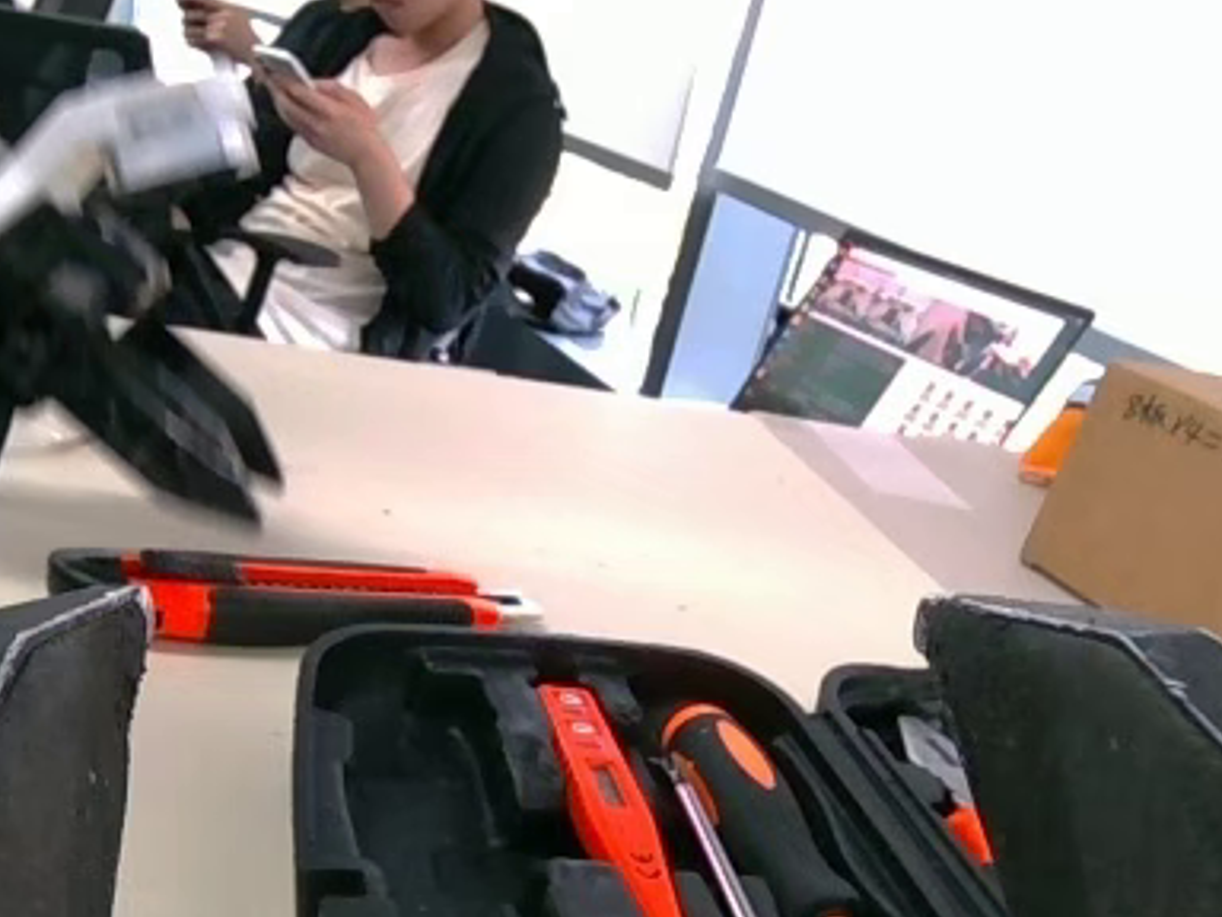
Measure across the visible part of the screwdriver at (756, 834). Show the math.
True size ≈ 2.0 cm
Opposite edges: (729, 853), (798, 807)
Size in pixels = √((798 − 729)² + (853 − 807)²) = 83 px
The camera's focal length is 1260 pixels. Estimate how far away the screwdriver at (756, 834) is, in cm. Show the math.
Depth = focal length × true size / size in pixels = 1260 × 2.0 / 83 = 30.4 cm
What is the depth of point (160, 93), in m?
0.34
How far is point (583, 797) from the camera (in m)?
0.30
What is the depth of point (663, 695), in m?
0.36
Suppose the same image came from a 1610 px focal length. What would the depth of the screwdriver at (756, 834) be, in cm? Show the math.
Depth = focal length × true size / size in pixels = 1610 × 2.0 / 83 = 38.8 cm
